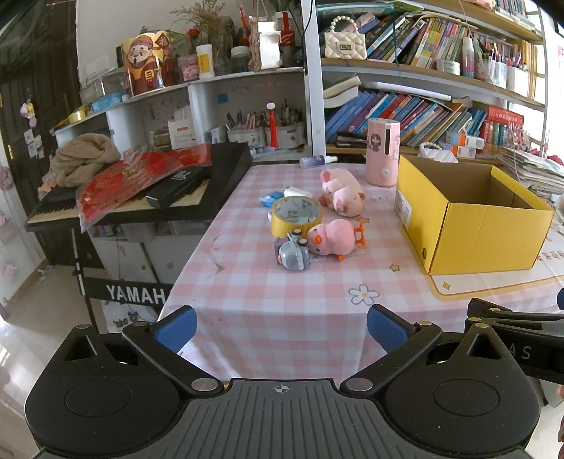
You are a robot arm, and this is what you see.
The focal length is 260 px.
| the car at (292, 252) vs the spot at pixel (78, 243) closest | car at (292, 252) |
| sensor-to-pink plush pig at (343, 190) distance (inches) | 18.5 |
| range to the spot at pixel (316, 247) (inches) | 15.2 |
| the spot at pixel (308, 196) camera distance (inches) | 19.5 |
| the spot at pixel (160, 144) z-depth (inches) | 37.3 |
| dist the car at (292, 252) to the pink plush pig at (343, 190) (inches) | 7.3 |
